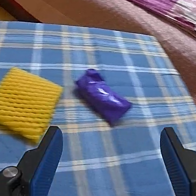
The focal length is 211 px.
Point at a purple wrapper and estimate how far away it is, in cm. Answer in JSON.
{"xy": [103, 95], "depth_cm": 26.1}
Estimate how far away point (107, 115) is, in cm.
25.8
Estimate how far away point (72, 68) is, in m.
0.310
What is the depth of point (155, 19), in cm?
76.0
